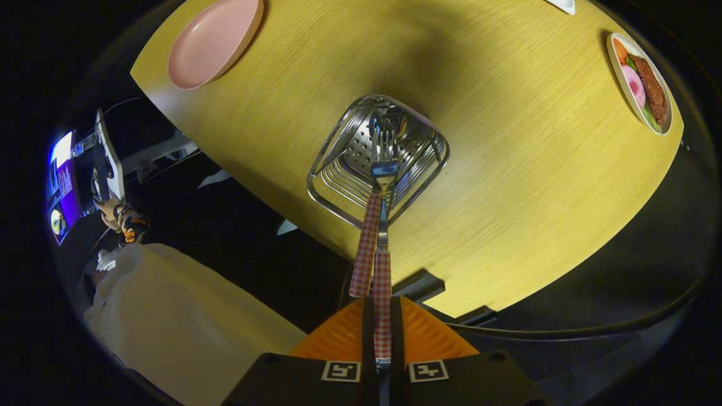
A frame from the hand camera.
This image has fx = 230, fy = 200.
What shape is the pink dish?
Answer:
Oval
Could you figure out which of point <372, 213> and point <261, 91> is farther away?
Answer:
Point <261, 91>.
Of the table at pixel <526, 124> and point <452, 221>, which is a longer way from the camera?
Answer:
Point <452, 221>.
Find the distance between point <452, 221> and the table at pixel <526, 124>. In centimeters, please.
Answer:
Approximately 16.2 centimetres.
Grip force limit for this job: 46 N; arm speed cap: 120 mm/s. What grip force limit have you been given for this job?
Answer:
My grip force limit for this job is 46 N.
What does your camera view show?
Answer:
Your gripper is holding a utensil with a checkered handle over a metal basket on a yellowish wood-grain table, with a pink dish and a dish of food nearby.
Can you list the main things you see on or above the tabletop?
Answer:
Pink dish, metal basket, fork, another checkered-handled utensil, dish of food
